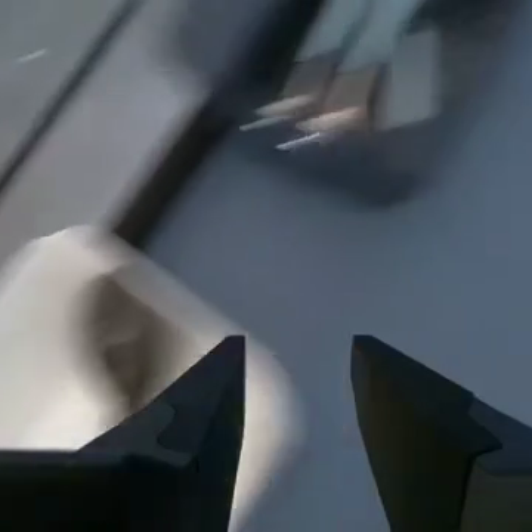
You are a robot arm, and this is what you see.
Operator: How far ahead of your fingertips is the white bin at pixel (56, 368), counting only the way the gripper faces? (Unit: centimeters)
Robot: 6 cm
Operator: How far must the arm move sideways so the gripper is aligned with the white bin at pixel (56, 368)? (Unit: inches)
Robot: 3 in to the left
